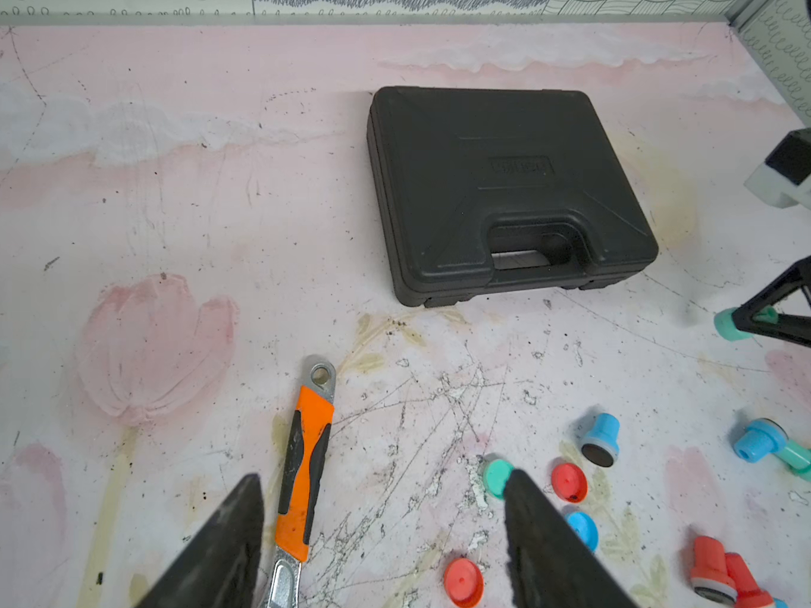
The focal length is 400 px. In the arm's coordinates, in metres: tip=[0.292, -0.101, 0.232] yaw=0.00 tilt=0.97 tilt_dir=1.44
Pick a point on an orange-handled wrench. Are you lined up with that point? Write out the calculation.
Orange-handled wrench: pixel (303, 478)
Going straight down, the gripper lands at: (332, 497)
Gap right in the image ≈ -0.021 m
Gap up in the image ≈ 0.010 m
Image right, in the arm's axes = (cos(yaw), sin(yaw)) = (cos(0.00), sin(0.00)) = (1.000, 0.000)
Image up, in the arm's axes = (-sin(yaw), cos(yaw)) = (0.000, 1.000)
Move = gap right × image right + gap up × image up = -0.021 × (1.000, 0.000) + 0.010 × (0.000, 1.000) = (-0.021, 0.010) m
New position = tip + move = (0.292, -0.101) + (-0.021, 0.010) = (0.271, -0.091) m
Length of the move = √((-0.021)² + 0.010²) = 0.023 m
Lined up (within 0.02 m)? 0.023 ≥ 0.02, so no
